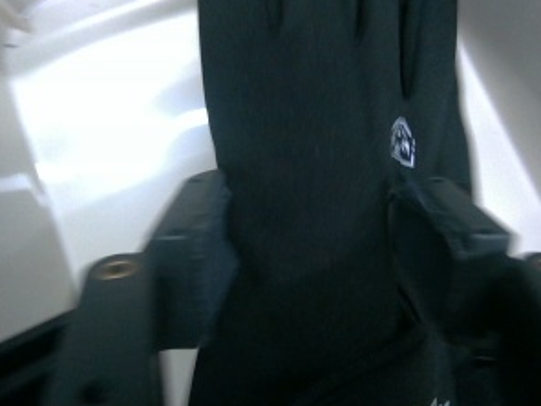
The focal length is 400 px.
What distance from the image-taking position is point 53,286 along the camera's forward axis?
137 mm

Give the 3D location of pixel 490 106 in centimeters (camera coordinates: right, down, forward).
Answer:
(9.1, -4.0, 15.9)

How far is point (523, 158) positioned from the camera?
6.13 inches

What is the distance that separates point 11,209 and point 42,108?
0.038 metres

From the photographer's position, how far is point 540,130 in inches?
6.09

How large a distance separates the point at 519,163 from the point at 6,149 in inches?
7.73

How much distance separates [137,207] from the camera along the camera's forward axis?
14.4cm

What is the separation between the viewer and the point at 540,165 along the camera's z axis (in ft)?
0.505

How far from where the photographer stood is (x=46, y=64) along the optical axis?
0.497ft

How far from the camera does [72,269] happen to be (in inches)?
5.46

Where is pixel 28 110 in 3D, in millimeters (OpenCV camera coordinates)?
(-89, -34, 148)

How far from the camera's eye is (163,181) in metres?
0.146

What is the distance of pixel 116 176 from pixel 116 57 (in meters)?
0.047

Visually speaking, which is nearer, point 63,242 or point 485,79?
point 63,242

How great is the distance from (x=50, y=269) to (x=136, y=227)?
0.104 feet

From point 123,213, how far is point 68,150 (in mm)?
31

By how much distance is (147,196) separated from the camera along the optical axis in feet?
0.475

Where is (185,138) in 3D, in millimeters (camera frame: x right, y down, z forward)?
(-32, -24, 149)

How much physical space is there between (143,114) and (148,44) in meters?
0.029
